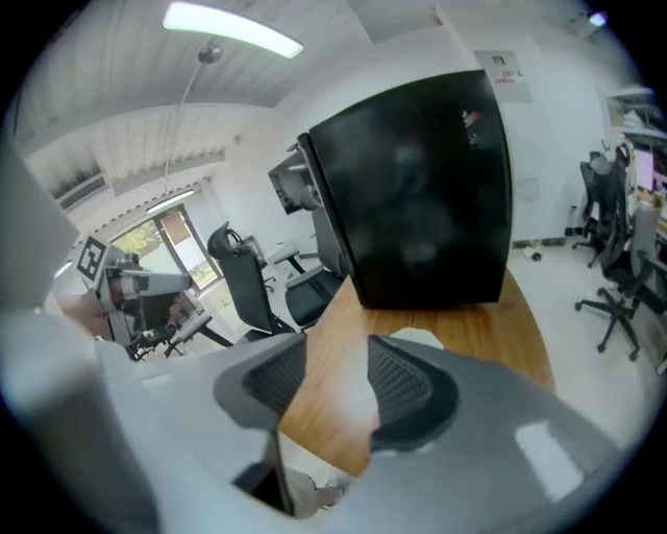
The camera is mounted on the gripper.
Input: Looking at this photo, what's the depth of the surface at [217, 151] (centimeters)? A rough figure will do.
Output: 258 centimeters
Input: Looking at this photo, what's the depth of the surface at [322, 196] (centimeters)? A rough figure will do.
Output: 33 centimeters
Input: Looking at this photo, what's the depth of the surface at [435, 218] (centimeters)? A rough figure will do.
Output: 25 centimeters
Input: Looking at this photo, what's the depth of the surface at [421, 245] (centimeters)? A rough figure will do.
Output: 29 centimeters
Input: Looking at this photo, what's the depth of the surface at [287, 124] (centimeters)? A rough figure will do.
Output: 185 centimeters
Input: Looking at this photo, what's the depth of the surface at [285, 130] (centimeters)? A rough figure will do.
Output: 191 centimeters
